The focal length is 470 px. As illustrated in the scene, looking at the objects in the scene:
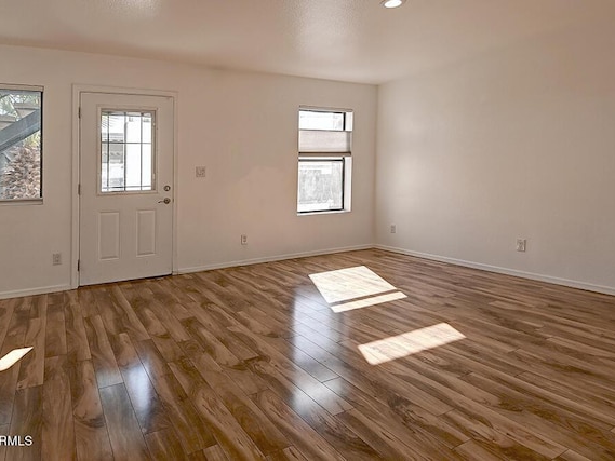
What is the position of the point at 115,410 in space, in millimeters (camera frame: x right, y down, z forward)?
(-976, 915, 2357)

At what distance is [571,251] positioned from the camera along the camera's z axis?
4.83m

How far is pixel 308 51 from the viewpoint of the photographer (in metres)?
4.98

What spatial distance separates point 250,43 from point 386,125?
9.67 ft

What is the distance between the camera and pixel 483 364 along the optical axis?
2963mm

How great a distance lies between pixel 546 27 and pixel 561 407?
3665 mm

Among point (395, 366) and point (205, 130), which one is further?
point (205, 130)

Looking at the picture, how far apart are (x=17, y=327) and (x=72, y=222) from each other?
1.46 m

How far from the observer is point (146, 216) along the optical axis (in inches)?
207

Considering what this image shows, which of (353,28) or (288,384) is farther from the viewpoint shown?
(353,28)

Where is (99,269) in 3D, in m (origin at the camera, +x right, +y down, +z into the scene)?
(-2.24, 0.42, 5.02)

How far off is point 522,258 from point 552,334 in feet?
6.26

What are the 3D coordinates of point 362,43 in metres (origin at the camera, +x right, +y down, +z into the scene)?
(0.56, -1.89, 4.74)

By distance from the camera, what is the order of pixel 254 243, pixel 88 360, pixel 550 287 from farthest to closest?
pixel 254 243 > pixel 550 287 > pixel 88 360

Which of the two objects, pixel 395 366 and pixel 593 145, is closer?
pixel 395 366

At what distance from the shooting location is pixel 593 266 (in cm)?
466

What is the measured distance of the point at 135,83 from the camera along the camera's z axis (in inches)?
199

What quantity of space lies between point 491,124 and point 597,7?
1.73m

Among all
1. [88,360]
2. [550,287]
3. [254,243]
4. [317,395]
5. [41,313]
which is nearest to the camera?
[317,395]

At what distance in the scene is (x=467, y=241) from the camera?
5906 millimetres

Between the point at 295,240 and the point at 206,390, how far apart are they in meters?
3.99

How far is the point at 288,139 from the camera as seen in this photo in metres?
6.28

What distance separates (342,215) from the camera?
22.8ft
